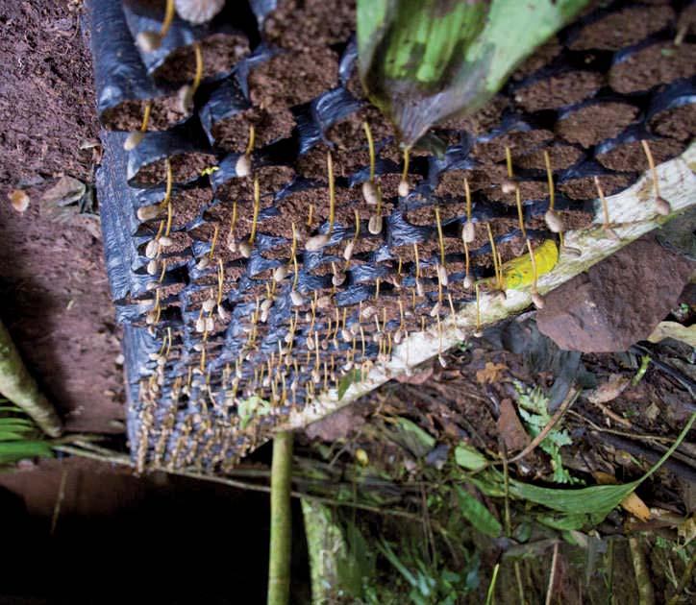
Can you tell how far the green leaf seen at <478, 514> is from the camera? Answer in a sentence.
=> From the viewpoint of this photo, the green leaf seen at <478, 514> is 1154 mm away.
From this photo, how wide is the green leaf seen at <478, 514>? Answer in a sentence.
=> The span of the green leaf seen at <478, 514> from edge to edge is 29 mm.
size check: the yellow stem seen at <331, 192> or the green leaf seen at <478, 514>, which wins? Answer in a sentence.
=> Between the yellow stem seen at <331, 192> and the green leaf seen at <478, 514>, the physically larger object is the green leaf.
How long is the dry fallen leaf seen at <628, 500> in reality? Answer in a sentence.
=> Measured along its longest side, the dry fallen leaf seen at <628, 500> is about 78 mm.
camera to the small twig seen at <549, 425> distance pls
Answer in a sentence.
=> From the lens, the small twig seen at <549, 425> is about 948 mm away.
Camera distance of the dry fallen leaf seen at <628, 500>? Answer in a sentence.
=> The dry fallen leaf seen at <628, 500> has a depth from the camera of 932 mm.
